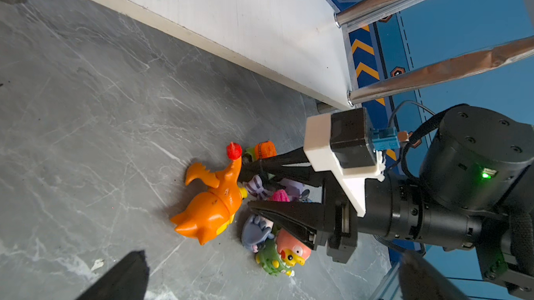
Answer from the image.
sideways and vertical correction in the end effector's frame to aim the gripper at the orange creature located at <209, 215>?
53 millimetres left, 84 millimetres down
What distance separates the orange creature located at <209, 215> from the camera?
about 225 millimetres
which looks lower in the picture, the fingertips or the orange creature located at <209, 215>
the fingertips
